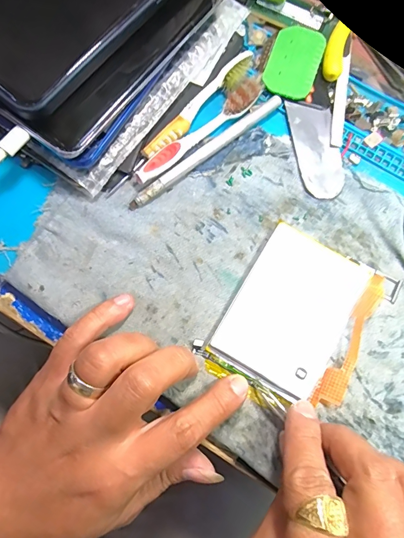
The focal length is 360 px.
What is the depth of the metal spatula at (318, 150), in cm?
24.6
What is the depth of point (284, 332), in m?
0.21
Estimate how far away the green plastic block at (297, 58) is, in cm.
25.8
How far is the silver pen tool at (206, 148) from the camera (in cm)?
24.2
